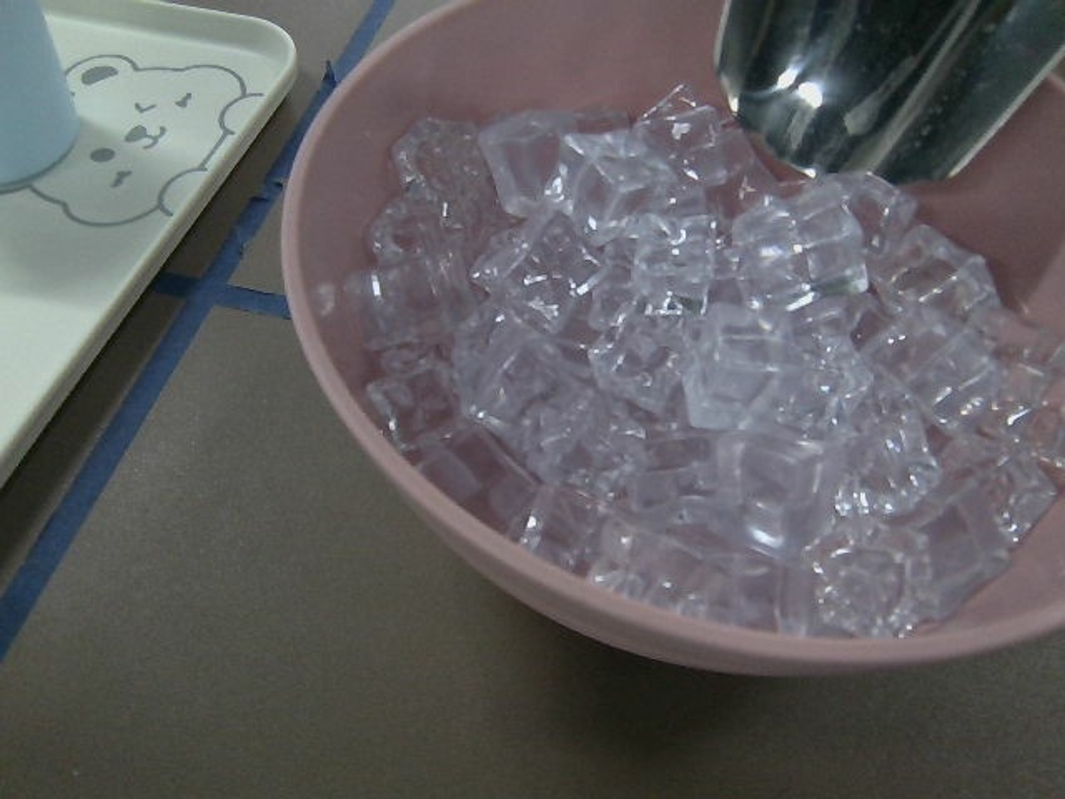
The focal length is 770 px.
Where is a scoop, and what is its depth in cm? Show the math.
Position in the image: (892, 90)
Endpoints: (726, 92), (1029, 92)
Size in pixels = 1029 - 726 = 303 px
Physical size: about 8.2 cm
Distance = focal length * physical size / size in pixels = 770 * 8.2 / 303 = 20.8 cm
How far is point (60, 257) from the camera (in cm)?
27.9
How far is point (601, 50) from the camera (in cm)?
23.7
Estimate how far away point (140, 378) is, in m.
0.252
